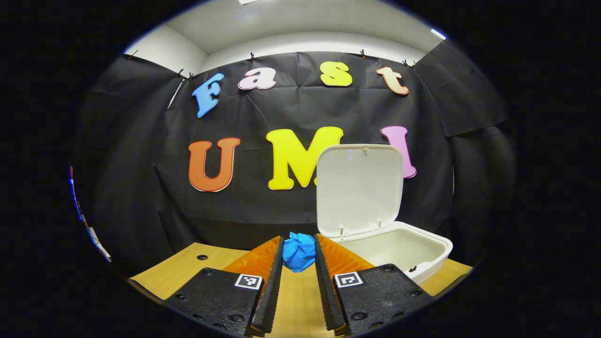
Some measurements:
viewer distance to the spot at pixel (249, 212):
58.2 cm
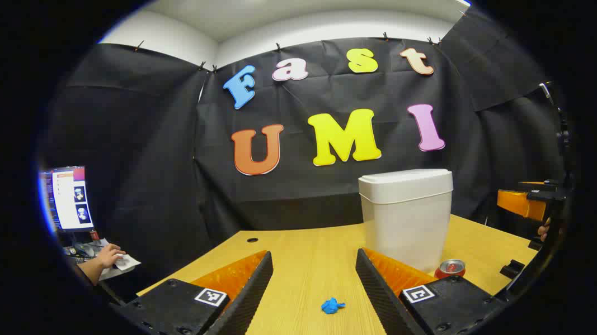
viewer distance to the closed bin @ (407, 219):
26.4 cm
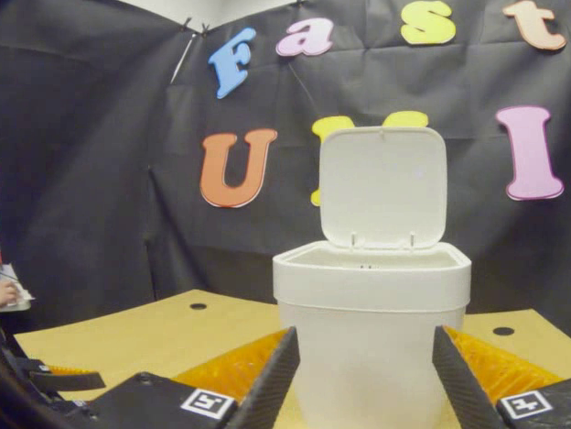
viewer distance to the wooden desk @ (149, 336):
63.2 cm
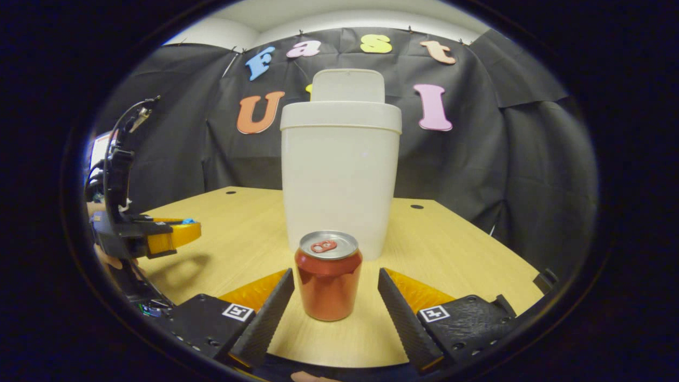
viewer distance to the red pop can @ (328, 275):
13.1 cm
